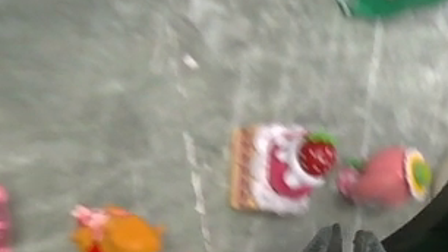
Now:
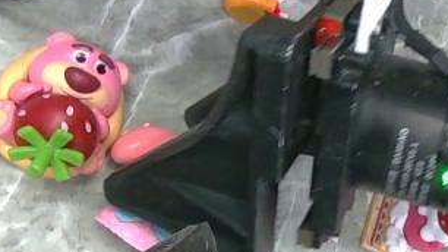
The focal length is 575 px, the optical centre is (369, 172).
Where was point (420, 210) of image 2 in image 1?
[280, 156]
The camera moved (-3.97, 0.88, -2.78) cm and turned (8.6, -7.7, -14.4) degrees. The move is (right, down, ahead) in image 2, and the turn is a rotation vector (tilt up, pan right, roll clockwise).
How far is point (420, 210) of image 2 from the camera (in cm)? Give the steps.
In image 1: (280, 156)
Lens distortion: small
With the camera's turn undone = (280, 156) rotated by (-8.6, 7.7, 14.4) degrees = (353, 230)
Shift in x = 353 - 420 = -67 px
Pixels from centre = 353 - 369 = -16 px
Depth = (focal length × move right - pixels from centre × move ahead) / shift = (575 × (-3.97) - (-16) × (-2.78)) / (-67) = (-2282.75 - 44.48) / (-67) = -2327.23 / (-67) = 34.7 cm
